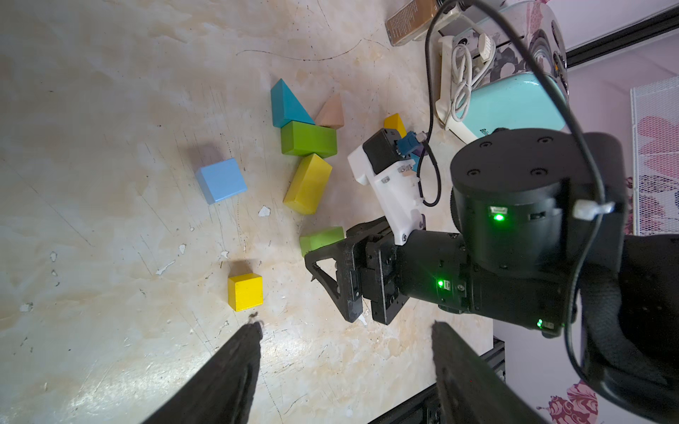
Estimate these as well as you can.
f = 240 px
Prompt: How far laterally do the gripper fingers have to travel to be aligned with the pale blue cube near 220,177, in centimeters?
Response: Left: 10.6 cm.

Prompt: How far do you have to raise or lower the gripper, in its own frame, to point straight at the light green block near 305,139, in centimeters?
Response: Up: 2.8 cm.

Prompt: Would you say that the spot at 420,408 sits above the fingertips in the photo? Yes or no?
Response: No.

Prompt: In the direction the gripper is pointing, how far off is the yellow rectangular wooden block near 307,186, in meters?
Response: Approx. 0.184 m.

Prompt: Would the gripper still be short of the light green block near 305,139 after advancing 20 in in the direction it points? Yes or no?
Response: No.

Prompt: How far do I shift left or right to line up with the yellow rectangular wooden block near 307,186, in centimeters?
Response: Left: 3.8 cm.

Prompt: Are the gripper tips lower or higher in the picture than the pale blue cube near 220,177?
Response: Lower.

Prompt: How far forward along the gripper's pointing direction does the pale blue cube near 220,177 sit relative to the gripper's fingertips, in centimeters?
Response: Approx. 13.2 cm.

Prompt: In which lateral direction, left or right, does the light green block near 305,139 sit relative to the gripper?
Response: Left.

